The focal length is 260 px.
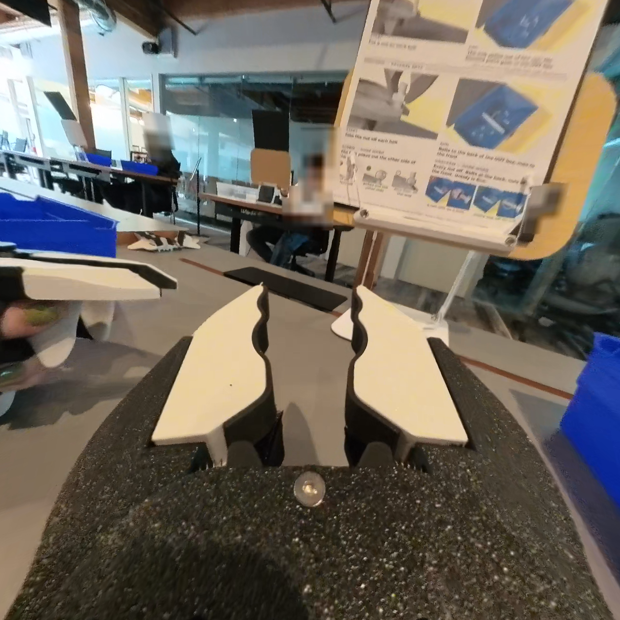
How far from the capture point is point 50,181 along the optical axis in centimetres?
343.8

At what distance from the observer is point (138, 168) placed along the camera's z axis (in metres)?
2.821

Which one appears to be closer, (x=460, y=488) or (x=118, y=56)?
(x=460, y=488)

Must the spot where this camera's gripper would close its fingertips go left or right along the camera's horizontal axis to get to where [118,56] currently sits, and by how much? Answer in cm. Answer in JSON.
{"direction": "left", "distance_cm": 339.2}

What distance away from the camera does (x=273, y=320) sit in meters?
0.385

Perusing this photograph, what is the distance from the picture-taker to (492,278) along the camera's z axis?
390.3 centimetres

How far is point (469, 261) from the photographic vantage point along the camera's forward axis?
389mm

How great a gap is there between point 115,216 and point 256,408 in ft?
3.126

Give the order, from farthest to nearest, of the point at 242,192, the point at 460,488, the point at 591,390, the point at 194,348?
the point at 242,192
the point at 591,390
the point at 194,348
the point at 460,488

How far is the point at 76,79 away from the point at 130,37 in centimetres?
159.2

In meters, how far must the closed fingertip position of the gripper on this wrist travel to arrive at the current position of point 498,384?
0.320

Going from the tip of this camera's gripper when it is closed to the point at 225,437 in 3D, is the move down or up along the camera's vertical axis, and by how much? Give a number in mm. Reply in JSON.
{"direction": "down", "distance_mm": 41}

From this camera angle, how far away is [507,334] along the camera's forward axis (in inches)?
96.22

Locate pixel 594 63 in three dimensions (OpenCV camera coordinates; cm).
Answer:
(273.6, -237.2, 250.0)

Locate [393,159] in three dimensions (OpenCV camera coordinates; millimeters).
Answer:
(119, -214, 369)

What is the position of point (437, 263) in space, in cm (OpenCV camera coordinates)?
(169.9, -62.4, 347.9)

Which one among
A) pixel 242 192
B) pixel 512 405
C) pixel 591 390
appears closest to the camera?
pixel 591 390

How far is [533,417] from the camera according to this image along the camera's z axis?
11.06 inches

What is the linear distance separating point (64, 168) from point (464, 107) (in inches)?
163.09

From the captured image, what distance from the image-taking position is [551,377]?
370mm

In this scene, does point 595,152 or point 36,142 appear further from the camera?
point 36,142

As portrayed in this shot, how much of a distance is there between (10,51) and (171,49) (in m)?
2.871

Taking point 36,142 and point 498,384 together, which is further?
point 36,142

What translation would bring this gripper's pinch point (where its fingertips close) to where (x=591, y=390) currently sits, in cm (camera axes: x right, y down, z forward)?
(25.4, 8.3, 9.2)

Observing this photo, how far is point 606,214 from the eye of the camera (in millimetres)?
2756

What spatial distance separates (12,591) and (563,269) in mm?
3835

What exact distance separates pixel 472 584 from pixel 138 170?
3735 mm
